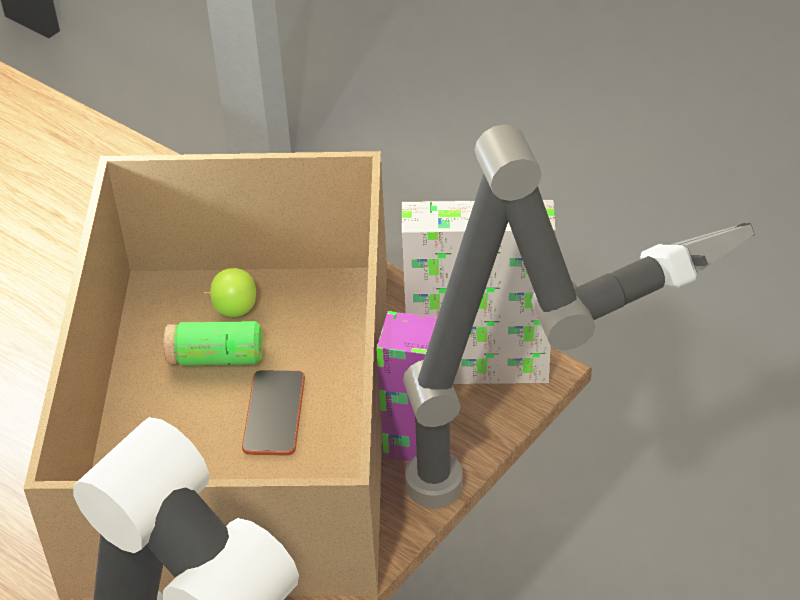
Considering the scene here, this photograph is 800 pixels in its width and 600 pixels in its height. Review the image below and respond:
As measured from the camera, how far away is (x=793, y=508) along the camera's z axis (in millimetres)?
2806

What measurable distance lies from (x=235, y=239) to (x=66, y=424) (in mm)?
469

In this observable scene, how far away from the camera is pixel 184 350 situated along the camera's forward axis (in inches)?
86.90

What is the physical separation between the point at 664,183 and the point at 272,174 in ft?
4.634

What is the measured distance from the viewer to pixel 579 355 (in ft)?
10.127

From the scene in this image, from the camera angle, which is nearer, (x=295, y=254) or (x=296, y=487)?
(x=296, y=487)

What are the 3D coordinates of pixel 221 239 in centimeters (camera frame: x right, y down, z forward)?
(-26.5, -9.0, 234.3)

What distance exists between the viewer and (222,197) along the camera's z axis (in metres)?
2.284

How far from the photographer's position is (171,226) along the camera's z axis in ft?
7.631

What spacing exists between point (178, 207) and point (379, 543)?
1.985 feet

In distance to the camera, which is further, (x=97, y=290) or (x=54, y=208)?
(x=54, y=208)

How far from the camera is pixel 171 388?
2.218 meters

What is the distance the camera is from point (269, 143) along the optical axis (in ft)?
11.130

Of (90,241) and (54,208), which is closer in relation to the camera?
(90,241)

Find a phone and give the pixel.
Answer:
(273, 412)

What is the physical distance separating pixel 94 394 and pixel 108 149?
23.72 inches

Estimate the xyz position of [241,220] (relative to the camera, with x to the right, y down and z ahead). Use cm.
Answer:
(-23.3, -11.7, 231.6)

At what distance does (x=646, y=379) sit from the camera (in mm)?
3036
